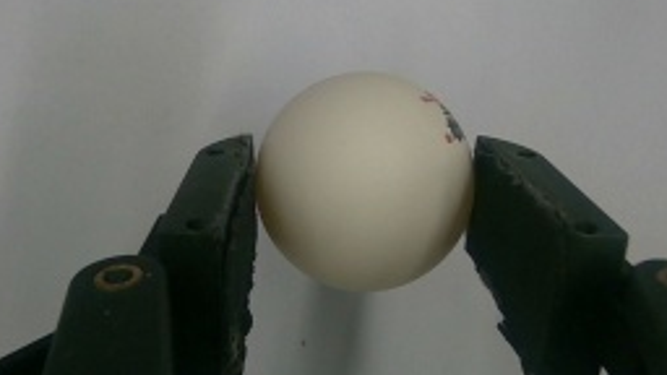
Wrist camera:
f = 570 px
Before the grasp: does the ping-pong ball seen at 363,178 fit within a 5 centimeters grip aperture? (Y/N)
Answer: Y
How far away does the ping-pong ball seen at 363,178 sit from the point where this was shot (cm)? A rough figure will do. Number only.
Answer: 8
